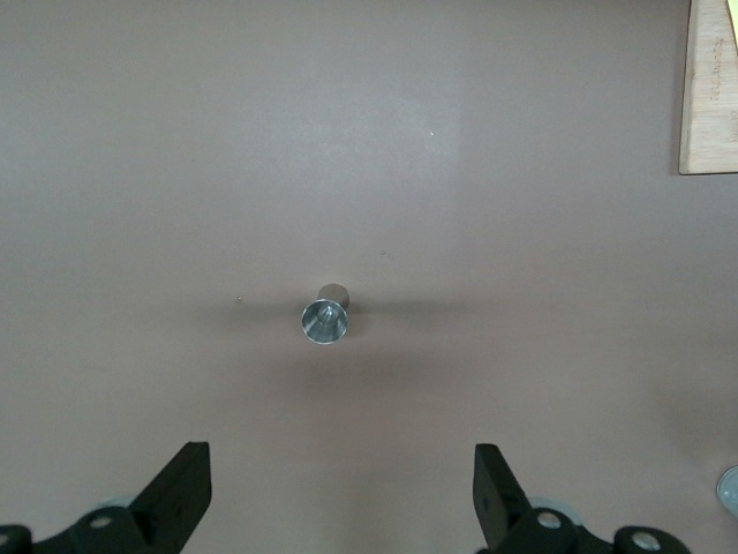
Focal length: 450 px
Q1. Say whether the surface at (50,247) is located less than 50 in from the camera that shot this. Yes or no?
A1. yes

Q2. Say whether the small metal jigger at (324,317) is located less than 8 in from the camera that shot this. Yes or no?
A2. no

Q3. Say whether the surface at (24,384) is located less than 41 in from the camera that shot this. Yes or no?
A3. yes

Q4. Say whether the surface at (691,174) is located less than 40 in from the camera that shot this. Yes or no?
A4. yes

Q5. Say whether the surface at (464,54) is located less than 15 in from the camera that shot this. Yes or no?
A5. no

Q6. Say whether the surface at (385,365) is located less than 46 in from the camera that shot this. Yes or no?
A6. yes

